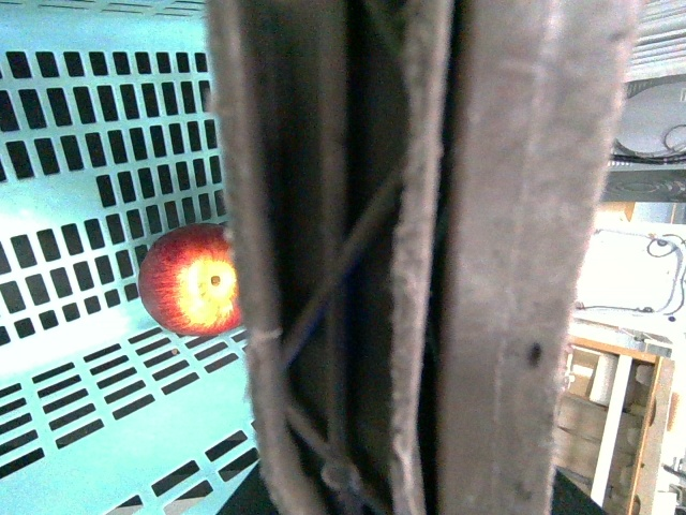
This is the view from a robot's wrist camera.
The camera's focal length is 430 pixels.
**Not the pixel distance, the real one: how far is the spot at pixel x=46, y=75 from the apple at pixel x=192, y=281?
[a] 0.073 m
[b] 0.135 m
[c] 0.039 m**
[b]

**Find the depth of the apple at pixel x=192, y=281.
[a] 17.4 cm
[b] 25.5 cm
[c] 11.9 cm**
[b]

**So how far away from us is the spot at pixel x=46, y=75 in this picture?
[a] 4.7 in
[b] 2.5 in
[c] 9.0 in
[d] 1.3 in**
[c]

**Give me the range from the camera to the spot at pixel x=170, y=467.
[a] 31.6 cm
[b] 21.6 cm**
[b]

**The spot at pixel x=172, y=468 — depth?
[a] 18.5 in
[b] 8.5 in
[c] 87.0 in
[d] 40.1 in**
[b]

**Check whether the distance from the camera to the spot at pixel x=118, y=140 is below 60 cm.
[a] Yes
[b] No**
[a]

